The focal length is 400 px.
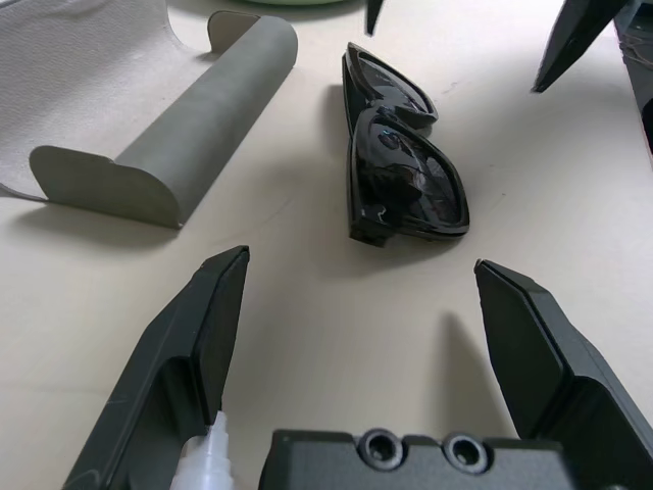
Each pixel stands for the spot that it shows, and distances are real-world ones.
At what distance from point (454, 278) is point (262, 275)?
72mm

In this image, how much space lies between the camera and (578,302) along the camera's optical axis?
0.148 m

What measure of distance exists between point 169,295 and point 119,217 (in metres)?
0.046

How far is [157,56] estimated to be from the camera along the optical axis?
24.1 centimetres

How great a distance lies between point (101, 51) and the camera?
202 mm

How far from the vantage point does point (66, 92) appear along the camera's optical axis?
18.7 cm

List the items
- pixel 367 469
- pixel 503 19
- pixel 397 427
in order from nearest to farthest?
pixel 367 469
pixel 397 427
pixel 503 19

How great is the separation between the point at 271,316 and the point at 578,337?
88 millimetres

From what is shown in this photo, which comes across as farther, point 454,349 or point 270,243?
point 270,243

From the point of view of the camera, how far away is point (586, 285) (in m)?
0.154

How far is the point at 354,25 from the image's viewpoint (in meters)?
0.317

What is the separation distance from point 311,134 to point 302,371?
0.131 metres

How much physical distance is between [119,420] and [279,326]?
0.236 feet

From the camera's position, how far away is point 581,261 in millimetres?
162

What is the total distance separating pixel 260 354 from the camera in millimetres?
127

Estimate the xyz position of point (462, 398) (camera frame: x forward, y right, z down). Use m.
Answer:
(0.121, 0.041, 0.045)

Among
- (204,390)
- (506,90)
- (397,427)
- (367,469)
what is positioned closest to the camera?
(367,469)

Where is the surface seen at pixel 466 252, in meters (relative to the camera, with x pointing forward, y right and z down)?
(0.162, 0.056, 0.002)

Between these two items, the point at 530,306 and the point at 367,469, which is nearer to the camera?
the point at 367,469

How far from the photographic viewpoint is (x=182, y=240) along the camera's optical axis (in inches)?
6.13

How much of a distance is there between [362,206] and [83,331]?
0.325 ft

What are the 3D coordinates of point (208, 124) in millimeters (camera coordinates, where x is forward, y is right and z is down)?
(166, -48, -51)

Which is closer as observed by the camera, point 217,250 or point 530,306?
point 530,306
